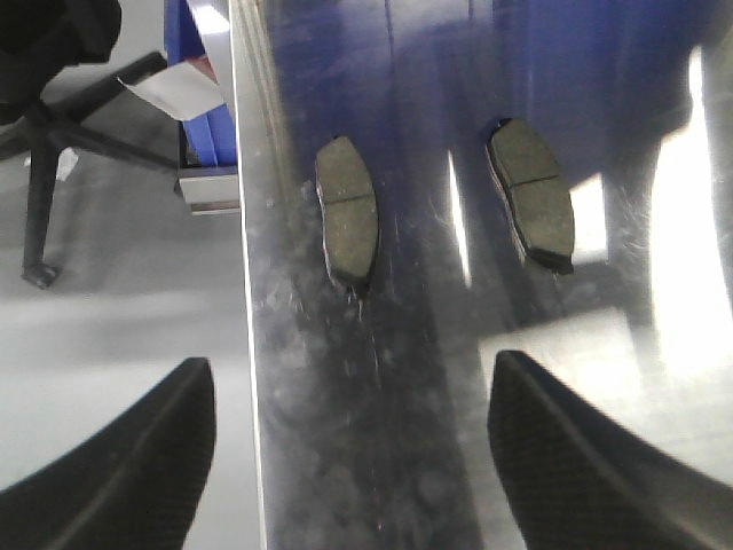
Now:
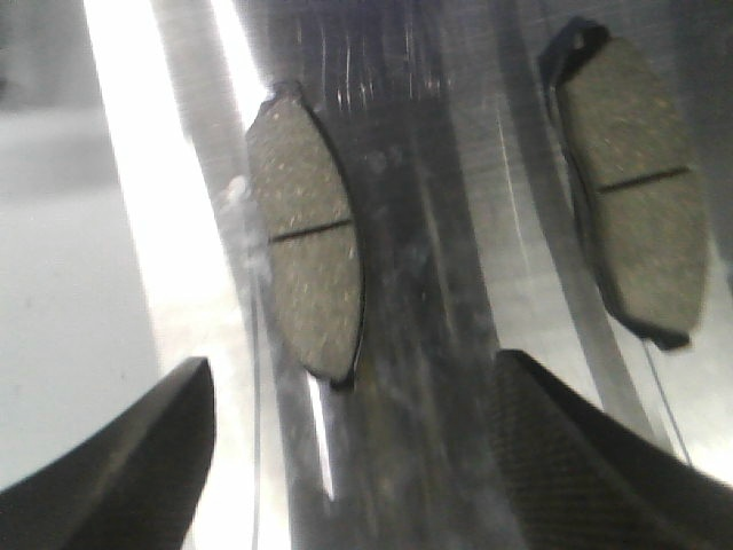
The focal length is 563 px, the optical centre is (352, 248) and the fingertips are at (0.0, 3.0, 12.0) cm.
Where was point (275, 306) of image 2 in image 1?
[326, 236]
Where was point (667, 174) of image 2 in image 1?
[547, 178]
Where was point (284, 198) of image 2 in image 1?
[336, 182]
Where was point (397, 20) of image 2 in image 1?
[402, 113]
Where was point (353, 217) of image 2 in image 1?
[374, 194]
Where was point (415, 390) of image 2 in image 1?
[407, 298]
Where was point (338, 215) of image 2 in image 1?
[366, 191]
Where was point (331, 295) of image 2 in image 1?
[359, 230]
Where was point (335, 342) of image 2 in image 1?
[360, 255]
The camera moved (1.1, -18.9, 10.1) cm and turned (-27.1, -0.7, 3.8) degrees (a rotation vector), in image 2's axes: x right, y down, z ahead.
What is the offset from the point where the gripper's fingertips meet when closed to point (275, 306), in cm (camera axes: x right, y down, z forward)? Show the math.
Match in image 1: (326, 236)
Lens distortion: small
Without the rotation = (326, 236) rotated by (27.1, 0.7, -3.8) degrees = (319, -53)
Disparity in y = -53 - 306 = -359 px
Pixels from centre = -53 - 248 = -301 px
Depth = (focal length * move down - pixels from centre * move ahead) / disparity = (563 * (-18.9) - (-301) * 10.1) / (-359) = (-10640.7 - (-3040.1)) / (-359) = -7600.6 / (-359) = 21.2 cm
Right of the camera = (x - centre x) * depth / focal length = (275 - 352) * 21.2 / 563 = -2.9 cm
Down from the camera = (y - centre y) * depth / focal length = (306 - 248) * 21.2 / 563 = 2.2 cm
From the fingertips = (right, down, depth) - fingertips = (-2.9, 2.2, 21.2) - (0.0, 3.0, 12.0) = (-2.9, -0.8, 9.2) cm
Would the fingertips close on that exact spot? no
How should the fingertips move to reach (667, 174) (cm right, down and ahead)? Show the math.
Match in image 1: (547, 178)
Lens distortion: small
Without the rotation = (547, 178) rotated by (27.1, 0.7, -3.8) degrees = (580, -153)
Disparity in y = -153 - 174 = -327 px
Pixels from centre = -153 - 248 = -401 px
Depth = (focal length * move down - pixels from centre * move ahead) / disparity = (563 * (-18.9) - (-401) * 10.1) / (-327) = (-10640.7 - (-4050.1)) / (-327) = -6590.6 / (-327) = 20.2 cm
Right of the camera = (x - centre x) * depth / focal length = (667 - 352) * 20.2 / 563 = 11.3 cm
Down from the camera = (y - centre y) * depth / focal length = (174 - 248) * 20.2 / 563 = -2.7 cm
From the fingertips = (right, down, depth) - fingertips = (11.3, -2.7, 20.2) - (0.0, 3.0, 12.0) = (11.3, -5.7, 8.2) cm
Would the fingertips close on that exact spot? no
